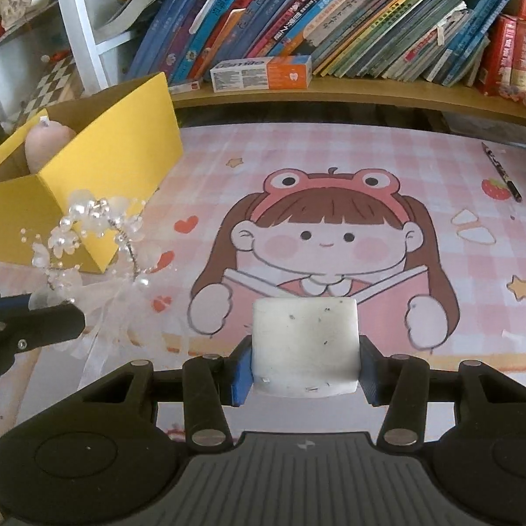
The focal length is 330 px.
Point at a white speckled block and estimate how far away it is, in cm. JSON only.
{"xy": [304, 339], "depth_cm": 13.3}
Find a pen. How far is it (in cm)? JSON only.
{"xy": [490, 156], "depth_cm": 35.7}
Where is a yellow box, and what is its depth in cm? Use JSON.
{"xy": [126, 146], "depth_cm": 27.8}
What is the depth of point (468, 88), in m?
0.425
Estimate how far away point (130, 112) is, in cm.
27.4
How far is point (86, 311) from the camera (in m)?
0.141
